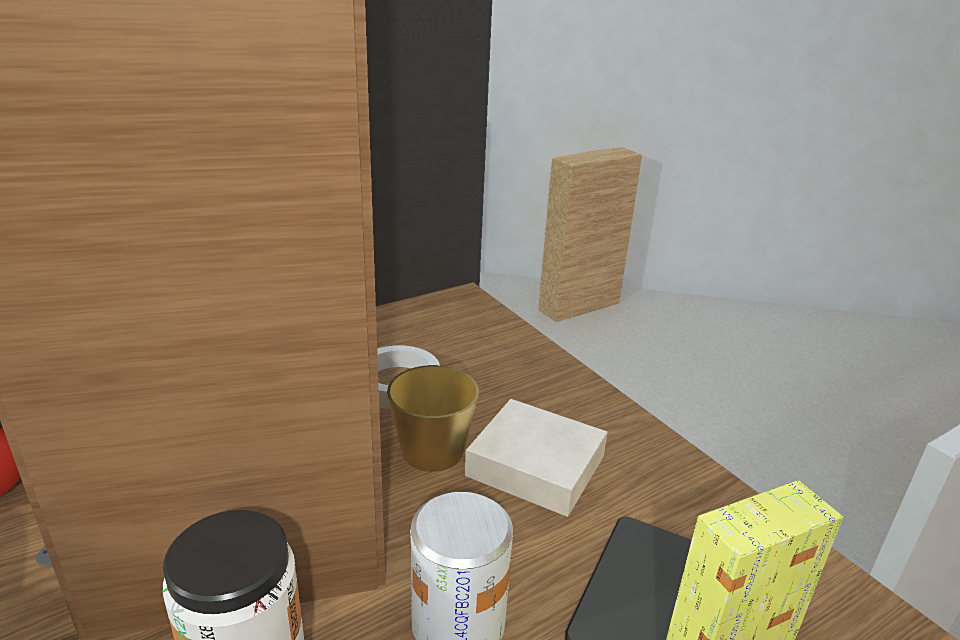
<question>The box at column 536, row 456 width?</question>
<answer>11.7 centimetres</answer>
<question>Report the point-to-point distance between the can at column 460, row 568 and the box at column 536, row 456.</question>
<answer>22.7 centimetres</answer>
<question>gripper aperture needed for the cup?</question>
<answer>7.9 centimetres</answer>
